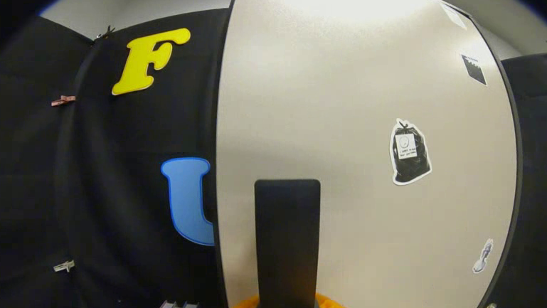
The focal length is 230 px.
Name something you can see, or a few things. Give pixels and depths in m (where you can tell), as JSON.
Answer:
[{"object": "shoe cabinet door", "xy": [363, 149]}, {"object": "black bag-shaped sticker", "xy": [410, 153]}, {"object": "black cloth booth wall", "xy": [114, 220], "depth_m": 0.602}, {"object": "black door handle", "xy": [287, 256], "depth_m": 0.100}]

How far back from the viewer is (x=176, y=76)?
656mm

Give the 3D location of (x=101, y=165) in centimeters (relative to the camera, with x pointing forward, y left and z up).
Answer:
(61.2, 56.1, -0.4)

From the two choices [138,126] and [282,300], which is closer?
[282,300]

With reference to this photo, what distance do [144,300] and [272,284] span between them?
846 millimetres

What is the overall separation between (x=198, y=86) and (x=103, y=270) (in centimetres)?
78.3

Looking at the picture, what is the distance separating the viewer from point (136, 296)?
1.906ft

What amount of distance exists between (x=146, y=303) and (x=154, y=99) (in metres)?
0.797

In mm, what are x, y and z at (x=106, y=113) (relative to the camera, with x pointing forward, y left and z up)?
(629, 557, 193)

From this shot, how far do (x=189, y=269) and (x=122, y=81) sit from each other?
0.754 meters

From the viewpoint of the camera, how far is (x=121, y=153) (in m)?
0.626

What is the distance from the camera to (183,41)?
0.670 meters

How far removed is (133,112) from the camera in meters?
0.637

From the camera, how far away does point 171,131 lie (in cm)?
63.9

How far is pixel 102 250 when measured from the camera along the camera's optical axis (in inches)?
22.84

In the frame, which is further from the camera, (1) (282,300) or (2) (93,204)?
(2) (93,204)

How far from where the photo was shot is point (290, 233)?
0.334ft
